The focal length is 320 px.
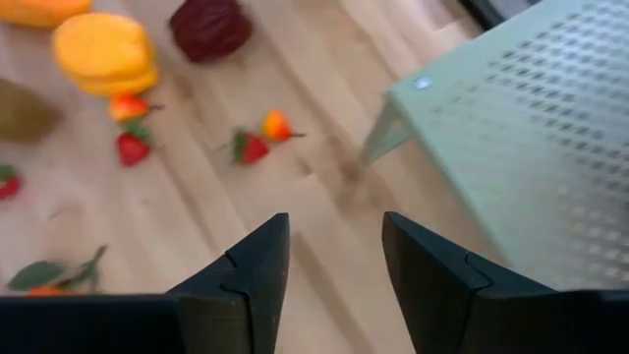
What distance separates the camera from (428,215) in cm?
33.7

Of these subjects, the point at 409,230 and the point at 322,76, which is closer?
the point at 409,230

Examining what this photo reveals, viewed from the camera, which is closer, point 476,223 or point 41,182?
point 476,223

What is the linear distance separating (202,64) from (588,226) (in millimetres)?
376

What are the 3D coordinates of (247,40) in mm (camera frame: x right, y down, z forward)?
(-77, -157, 372)

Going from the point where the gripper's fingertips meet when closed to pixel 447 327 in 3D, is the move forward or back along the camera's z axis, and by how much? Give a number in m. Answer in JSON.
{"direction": "back", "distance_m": 0.043}

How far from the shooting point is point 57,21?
0.343m

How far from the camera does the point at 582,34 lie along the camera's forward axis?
234mm

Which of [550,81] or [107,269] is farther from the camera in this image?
[107,269]

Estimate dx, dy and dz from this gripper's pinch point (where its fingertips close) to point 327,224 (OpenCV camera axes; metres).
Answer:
(0.004, 0.032, 0.221)

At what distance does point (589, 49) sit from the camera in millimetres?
232

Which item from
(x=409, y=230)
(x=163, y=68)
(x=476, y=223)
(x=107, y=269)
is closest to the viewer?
(x=409, y=230)

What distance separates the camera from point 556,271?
195 millimetres

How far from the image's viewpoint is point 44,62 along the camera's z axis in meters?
0.355

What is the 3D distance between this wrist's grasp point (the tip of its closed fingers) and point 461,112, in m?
0.153

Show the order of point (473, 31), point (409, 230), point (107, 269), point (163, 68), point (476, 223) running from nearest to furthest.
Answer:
point (409, 230) < point (476, 223) < point (107, 269) < point (163, 68) < point (473, 31)

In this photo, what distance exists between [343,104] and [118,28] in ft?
0.772

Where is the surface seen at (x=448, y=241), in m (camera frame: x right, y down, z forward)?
(0.034, 0.017, 0.081)

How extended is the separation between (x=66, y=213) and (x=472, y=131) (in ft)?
1.239

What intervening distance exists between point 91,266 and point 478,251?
0.389 meters

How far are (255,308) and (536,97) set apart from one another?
243 millimetres

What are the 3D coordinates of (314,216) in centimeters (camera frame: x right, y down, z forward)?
(0.1, 4.3, 33.2)

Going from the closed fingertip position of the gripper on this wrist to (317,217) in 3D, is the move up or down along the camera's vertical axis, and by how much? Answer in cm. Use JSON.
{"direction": "down", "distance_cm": 2.5}

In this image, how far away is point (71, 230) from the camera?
1.041 ft

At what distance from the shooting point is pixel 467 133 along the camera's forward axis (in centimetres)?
21.3

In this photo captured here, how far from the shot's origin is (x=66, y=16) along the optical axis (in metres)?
0.341

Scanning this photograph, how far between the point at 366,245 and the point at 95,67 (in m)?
0.310
